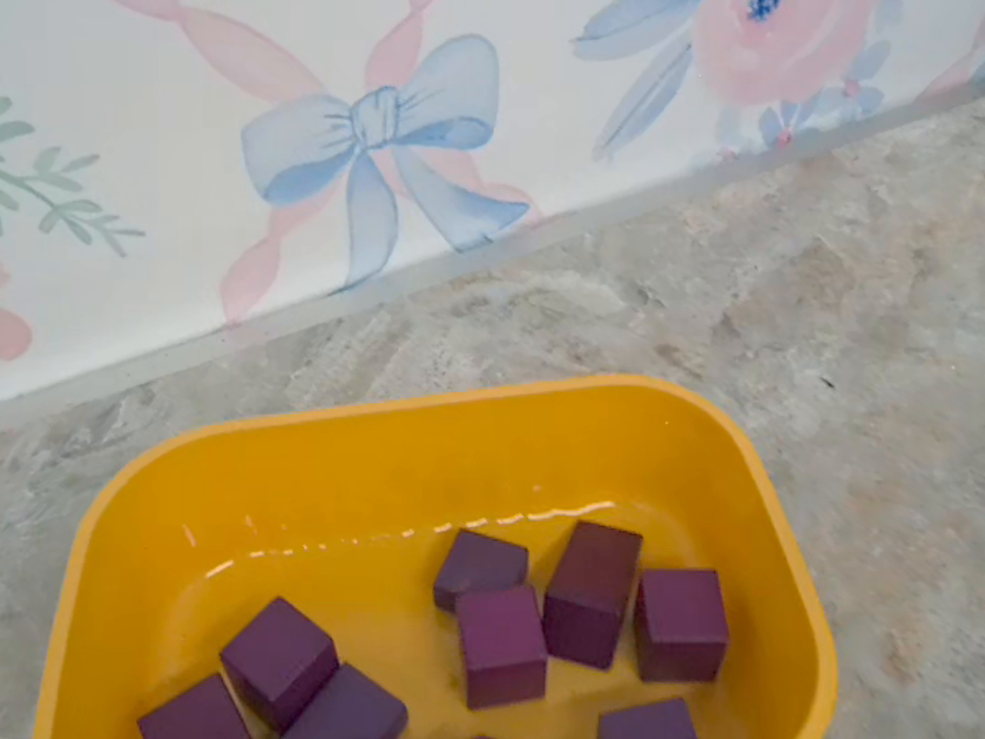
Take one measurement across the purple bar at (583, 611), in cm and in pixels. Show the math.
Actual size ≈ 5.1 cm
Opposite edges: (571, 660), (606, 525)
Apparent size = √((606 - 571)² + (660 - 525)²) = 139 px
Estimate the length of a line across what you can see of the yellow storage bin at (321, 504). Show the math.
Actual size ≈ 24.4 cm
Opposite edges: (39, 711), (808, 575)
Apparent size = √((808 - 39)² + (711 - 575)²) = 781 px
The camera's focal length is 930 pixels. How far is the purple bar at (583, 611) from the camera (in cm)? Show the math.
Depth = focal length · actual size / apparent size = 930 · 5.1 / 139 = 34.1 cm
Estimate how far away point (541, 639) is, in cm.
33.0
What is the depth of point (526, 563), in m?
0.37
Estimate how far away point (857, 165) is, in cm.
59.0
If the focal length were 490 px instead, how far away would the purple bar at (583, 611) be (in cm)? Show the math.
Depth = focal length · actual size / apparent size = 490 · 5.1 / 139 = 18.0 cm
